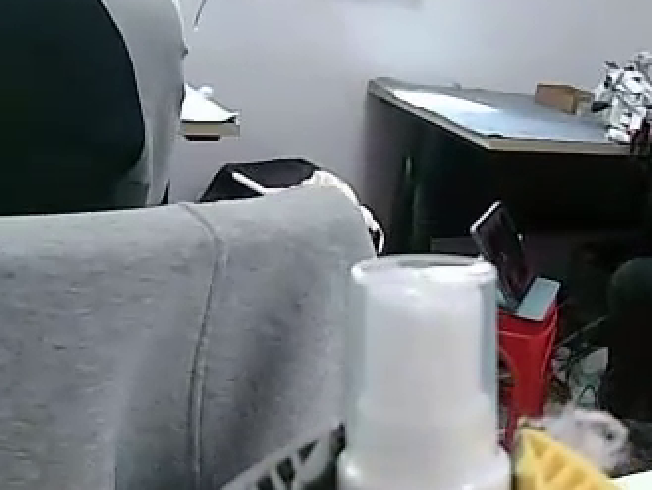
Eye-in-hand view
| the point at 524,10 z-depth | 2.791 m |
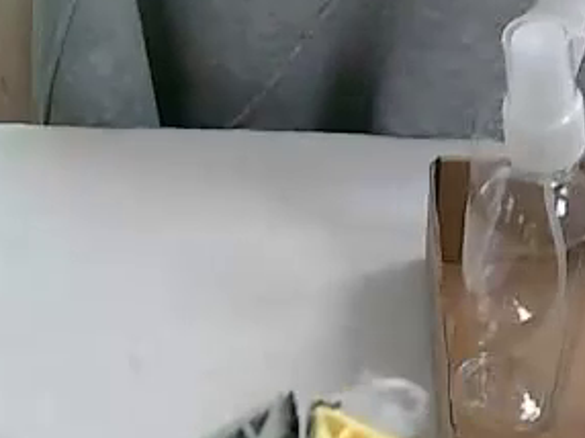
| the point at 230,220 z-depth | 0.412 m |
